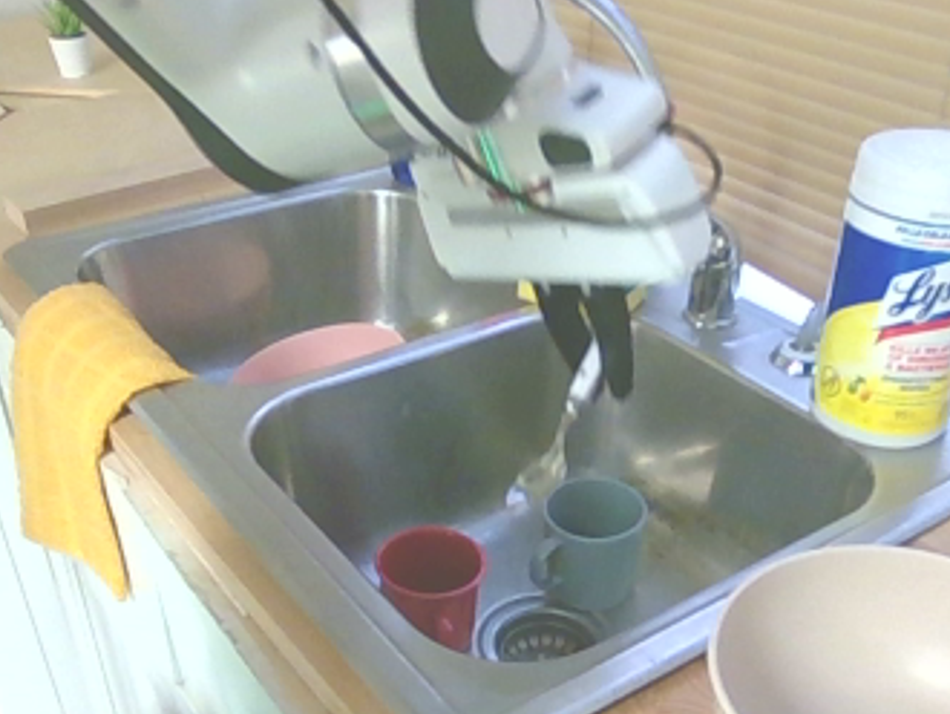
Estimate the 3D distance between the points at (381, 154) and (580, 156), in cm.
11.3
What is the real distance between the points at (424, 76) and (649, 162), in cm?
15.4
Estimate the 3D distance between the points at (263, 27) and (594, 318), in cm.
27.3
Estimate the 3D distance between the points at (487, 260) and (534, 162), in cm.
11.7
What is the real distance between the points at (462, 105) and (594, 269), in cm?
17.8
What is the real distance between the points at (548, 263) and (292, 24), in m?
0.23
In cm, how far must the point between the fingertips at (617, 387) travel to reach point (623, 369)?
2.3
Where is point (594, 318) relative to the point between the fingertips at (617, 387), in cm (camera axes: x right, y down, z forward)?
-2.0, -3.9, -4.9
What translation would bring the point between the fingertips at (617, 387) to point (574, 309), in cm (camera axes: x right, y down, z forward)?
-3.2, -4.6, -3.9
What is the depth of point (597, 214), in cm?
65.5
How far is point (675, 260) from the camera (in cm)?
63.6
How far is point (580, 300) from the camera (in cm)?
72.1
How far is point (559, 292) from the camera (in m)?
0.73
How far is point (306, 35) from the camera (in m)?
0.53
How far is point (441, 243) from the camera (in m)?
0.76
